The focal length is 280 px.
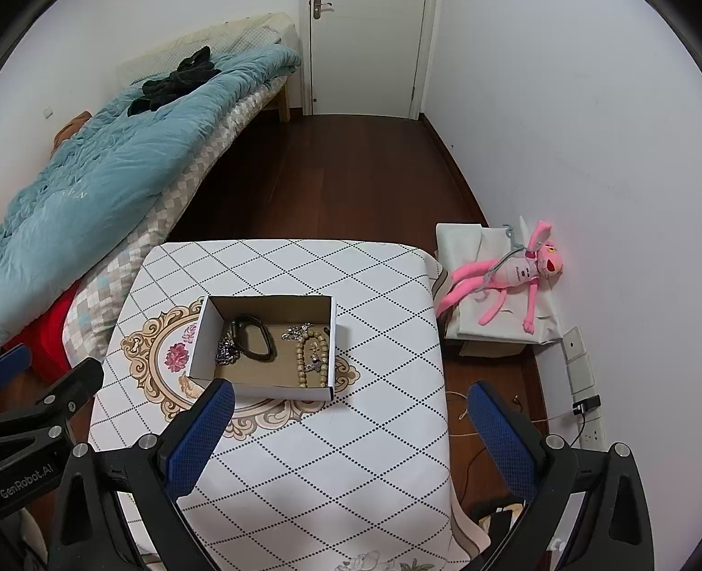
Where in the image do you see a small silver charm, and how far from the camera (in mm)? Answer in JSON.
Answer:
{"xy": [296, 331], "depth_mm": 394}

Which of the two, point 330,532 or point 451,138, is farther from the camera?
point 451,138

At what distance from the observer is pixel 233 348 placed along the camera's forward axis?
36.5 cm

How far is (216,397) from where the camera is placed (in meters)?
0.09

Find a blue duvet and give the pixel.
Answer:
(102, 183)

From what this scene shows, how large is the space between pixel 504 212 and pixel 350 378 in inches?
36.87

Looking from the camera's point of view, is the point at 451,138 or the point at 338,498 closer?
the point at 338,498

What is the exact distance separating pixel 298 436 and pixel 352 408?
78mm

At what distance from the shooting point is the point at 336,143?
1637 millimetres

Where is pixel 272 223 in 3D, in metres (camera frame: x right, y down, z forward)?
(-0.341, -0.270, 1.166)

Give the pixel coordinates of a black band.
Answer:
(255, 340)

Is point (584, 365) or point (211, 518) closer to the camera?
point (211, 518)

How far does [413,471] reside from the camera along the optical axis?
0.941 ft

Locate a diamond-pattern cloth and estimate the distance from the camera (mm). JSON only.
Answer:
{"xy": [353, 470], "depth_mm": 289}

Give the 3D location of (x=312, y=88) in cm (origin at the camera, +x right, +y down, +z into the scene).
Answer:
(-28.9, -151.0, 174.7)

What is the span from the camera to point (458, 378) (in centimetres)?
79.0

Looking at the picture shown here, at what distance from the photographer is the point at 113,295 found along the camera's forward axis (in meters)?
0.42

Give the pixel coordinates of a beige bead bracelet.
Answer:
(309, 358)

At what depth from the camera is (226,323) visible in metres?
0.39

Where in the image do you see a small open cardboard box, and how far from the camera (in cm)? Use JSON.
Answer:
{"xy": [262, 390], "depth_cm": 30.1}

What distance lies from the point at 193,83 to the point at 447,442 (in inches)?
65.07

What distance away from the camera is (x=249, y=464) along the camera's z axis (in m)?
0.28

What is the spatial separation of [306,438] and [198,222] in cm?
119.1
